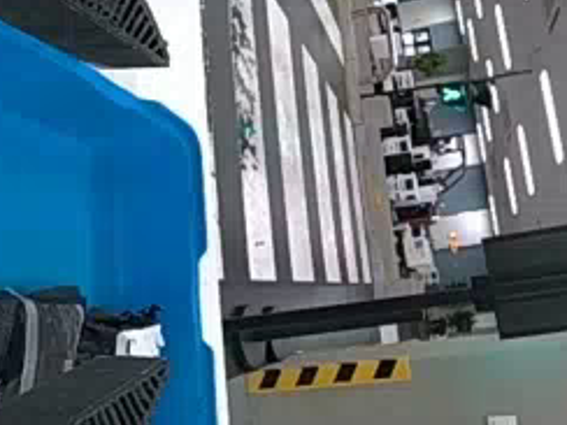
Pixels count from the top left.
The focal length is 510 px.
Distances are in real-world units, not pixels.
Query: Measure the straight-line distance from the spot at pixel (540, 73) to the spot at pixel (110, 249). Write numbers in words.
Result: twenty-three feet
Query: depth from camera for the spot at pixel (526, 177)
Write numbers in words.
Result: twenty-four feet
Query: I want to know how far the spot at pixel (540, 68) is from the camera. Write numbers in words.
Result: twenty feet
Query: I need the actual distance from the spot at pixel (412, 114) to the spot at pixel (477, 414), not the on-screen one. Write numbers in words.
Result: twenty-two feet
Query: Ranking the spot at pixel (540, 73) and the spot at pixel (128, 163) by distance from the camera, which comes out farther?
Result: the spot at pixel (540, 73)
